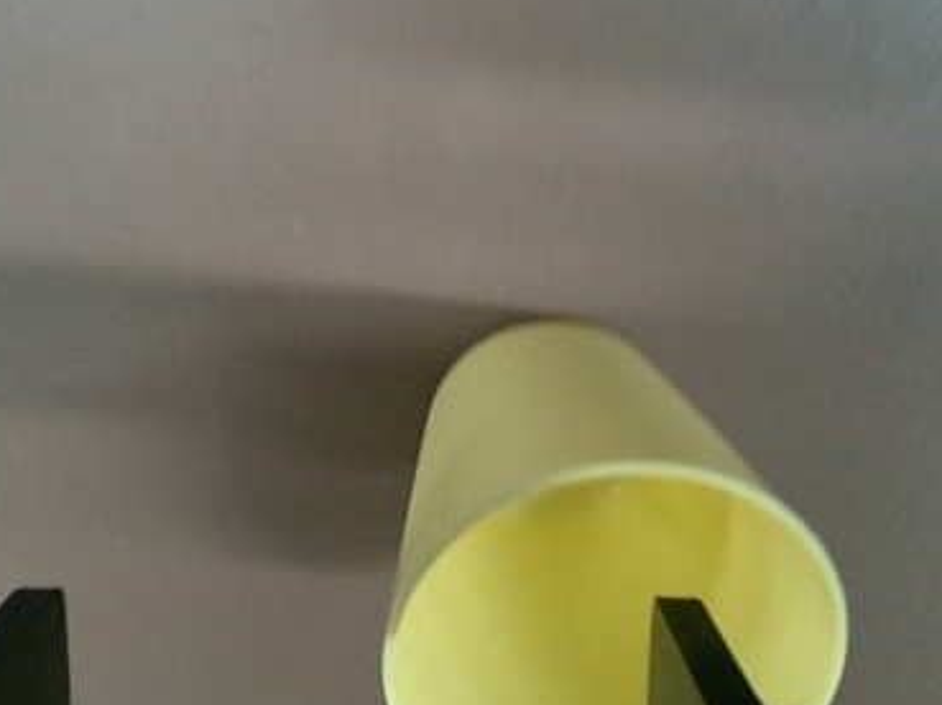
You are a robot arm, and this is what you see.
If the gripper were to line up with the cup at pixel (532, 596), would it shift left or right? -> Right.
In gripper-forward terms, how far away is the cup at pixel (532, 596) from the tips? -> About 0.045 meters.
